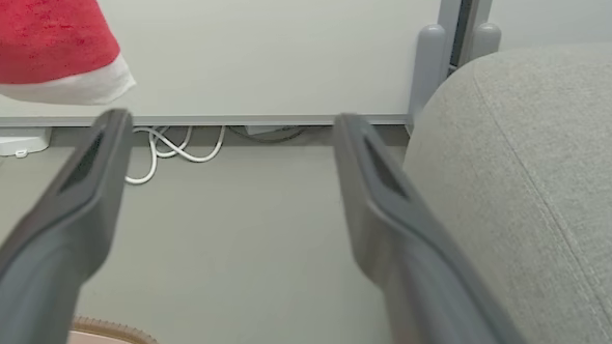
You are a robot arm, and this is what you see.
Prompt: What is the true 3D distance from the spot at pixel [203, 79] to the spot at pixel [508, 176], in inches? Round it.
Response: Estimated: 22 in.

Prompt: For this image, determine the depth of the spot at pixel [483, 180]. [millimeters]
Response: I'd say 380 mm.

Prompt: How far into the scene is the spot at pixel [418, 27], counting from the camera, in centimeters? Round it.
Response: Around 76 cm.

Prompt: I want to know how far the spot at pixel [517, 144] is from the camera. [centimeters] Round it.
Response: 38 cm from the camera.

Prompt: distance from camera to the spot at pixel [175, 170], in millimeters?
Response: Depth: 860 mm.

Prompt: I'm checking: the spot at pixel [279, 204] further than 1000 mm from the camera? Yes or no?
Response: no

